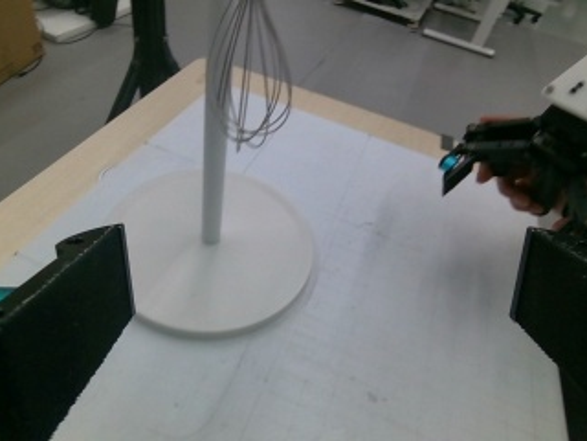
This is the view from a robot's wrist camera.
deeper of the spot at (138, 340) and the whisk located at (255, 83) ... the whisk located at (255, 83)
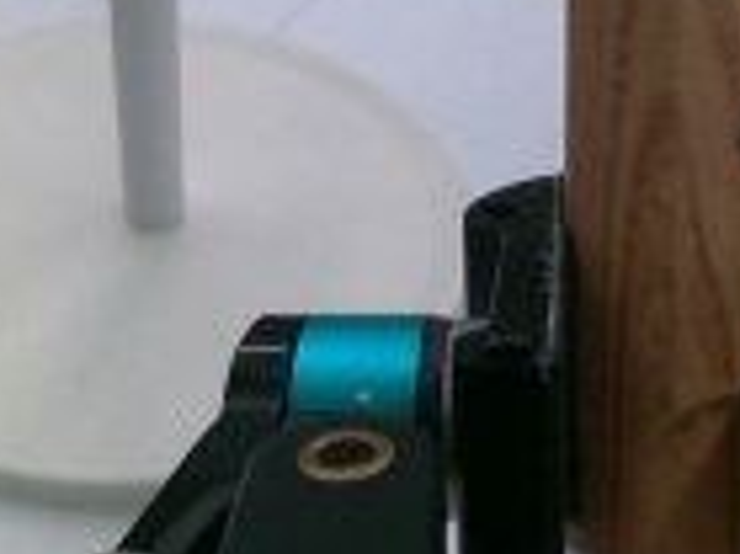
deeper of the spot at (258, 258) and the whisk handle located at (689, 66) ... the spot at (258, 258)
